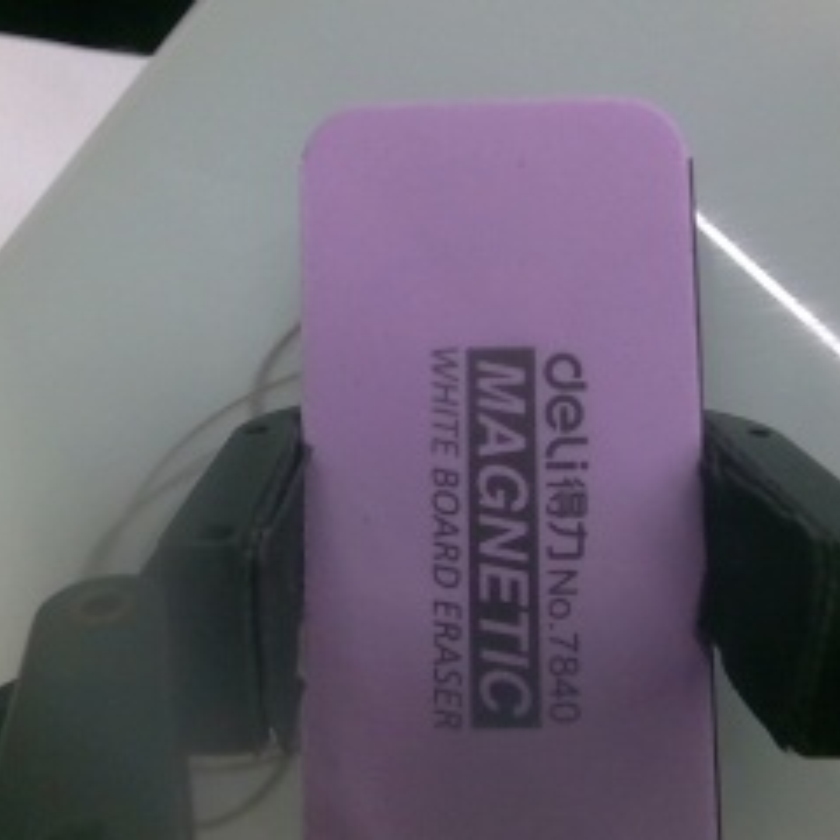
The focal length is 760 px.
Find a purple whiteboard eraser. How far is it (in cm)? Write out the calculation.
Location: (509, 701)
Edge pixels: (309, 470), (698, 470)
Size in pixels = 698 - 309 = 389 px
True size ~ 4.2 cm
Distance = focal length * true size / size in pixels = 760 * 4.2 / 389 = 8.2 cm
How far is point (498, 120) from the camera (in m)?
0.084
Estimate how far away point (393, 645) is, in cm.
8.1
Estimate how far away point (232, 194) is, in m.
0.159
